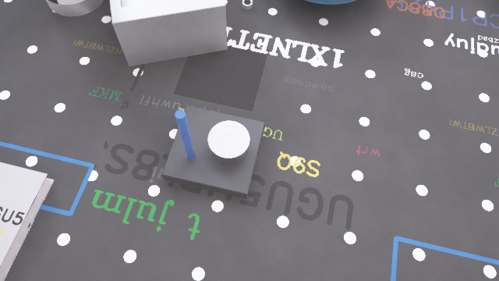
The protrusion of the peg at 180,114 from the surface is 65 mm.
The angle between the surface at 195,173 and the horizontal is 0 deg.
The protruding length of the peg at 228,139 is 14 mm.
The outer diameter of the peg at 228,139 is 31 mm.
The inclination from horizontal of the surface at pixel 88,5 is 90 deg.
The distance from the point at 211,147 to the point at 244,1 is 169 mm.
